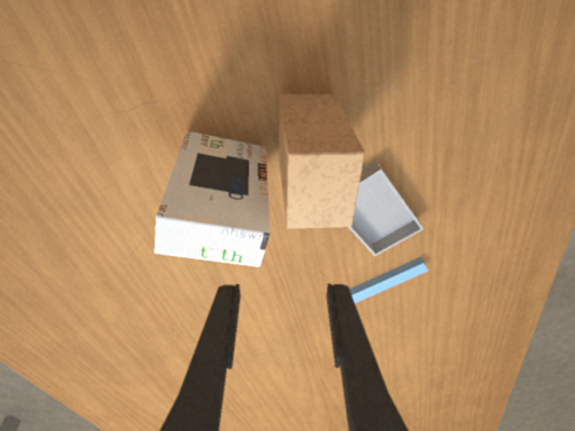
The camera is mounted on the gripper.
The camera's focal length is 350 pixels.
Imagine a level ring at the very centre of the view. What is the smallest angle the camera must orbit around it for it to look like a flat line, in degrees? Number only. 52
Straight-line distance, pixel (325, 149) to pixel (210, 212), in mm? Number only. 66
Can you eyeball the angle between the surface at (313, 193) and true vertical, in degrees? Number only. 90
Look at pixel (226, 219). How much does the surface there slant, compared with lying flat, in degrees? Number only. 90
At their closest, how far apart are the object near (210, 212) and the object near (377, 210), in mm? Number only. 56
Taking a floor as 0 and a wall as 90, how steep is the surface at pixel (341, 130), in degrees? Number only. 90
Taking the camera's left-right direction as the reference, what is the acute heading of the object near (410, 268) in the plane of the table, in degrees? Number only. 33
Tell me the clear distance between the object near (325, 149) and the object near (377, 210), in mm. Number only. 26
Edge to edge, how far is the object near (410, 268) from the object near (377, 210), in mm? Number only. 45
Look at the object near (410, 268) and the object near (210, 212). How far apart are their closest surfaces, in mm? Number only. 166
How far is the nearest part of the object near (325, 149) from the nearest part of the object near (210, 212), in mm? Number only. 10
